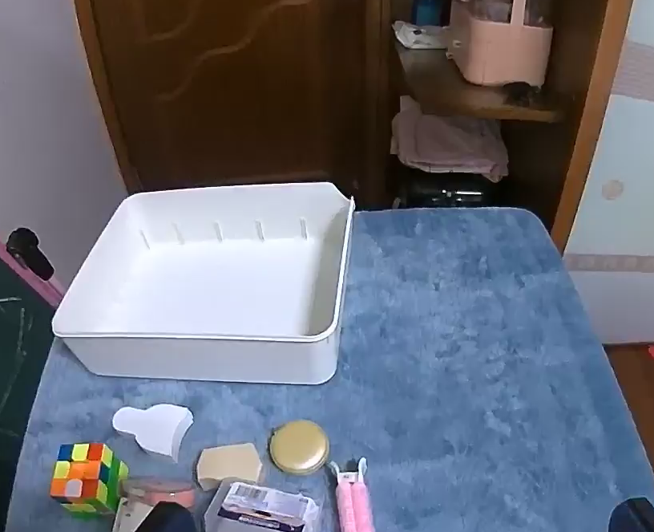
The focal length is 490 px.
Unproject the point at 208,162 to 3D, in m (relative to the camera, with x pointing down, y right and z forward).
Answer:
(-0.356, -0.402, 1.622)

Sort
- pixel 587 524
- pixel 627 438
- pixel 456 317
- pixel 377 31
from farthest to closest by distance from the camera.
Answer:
1. pixel 377 31
2. pixel 456 317
3. pixel 627 438
4. pixel 587 524

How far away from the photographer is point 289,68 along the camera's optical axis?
4.608 feet

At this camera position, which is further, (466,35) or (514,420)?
(466,35)

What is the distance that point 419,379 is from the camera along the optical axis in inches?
18.88

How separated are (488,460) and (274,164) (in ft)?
4.490

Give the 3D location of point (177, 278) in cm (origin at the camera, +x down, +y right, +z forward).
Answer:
(1.0, -19.5, 62.8)

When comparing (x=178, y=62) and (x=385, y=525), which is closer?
(x=385, y=525)

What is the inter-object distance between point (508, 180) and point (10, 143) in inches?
49.19

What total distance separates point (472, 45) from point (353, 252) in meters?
0.567

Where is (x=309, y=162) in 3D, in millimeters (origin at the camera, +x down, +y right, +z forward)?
(-344, -63, 1623)

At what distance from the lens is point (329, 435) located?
44.3 centimetres

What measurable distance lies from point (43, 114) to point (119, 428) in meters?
1.043

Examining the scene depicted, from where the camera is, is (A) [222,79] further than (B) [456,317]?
Yes

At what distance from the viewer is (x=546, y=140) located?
96.5cm

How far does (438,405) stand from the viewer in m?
0.455

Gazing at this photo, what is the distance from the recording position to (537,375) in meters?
0.468

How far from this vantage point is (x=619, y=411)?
422 millimetres

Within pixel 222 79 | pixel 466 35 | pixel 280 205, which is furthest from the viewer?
pixel 222 79

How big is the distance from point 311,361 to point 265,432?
8.3cm

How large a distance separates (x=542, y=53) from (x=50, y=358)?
3.286ft

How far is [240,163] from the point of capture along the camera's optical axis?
1624mm

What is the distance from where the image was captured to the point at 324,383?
48.7 cm
